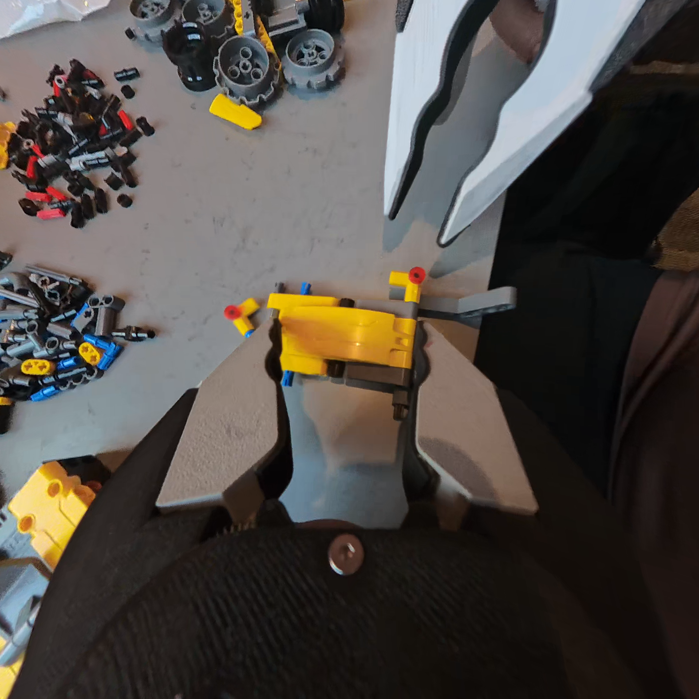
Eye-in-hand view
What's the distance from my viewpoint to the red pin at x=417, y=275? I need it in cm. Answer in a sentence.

From the lens, the red pin at x=417, y=275 is about 14.1 centimetres away.

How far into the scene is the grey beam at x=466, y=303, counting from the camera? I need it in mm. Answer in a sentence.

From where the picture was taken, the grey beam at x=466, y=303 is about 142 millimetres away.

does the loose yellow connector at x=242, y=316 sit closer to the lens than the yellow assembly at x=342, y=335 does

Nope

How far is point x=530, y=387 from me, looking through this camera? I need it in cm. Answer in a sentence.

Measured from the camera, point x=530, y=387 is 23.4 centimetres away.

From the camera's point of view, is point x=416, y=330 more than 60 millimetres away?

Yep

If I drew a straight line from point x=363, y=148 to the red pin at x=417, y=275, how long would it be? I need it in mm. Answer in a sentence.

The distance from point x=363, y=148 to the red pin at x=417, y=275 is 98 millimetres.

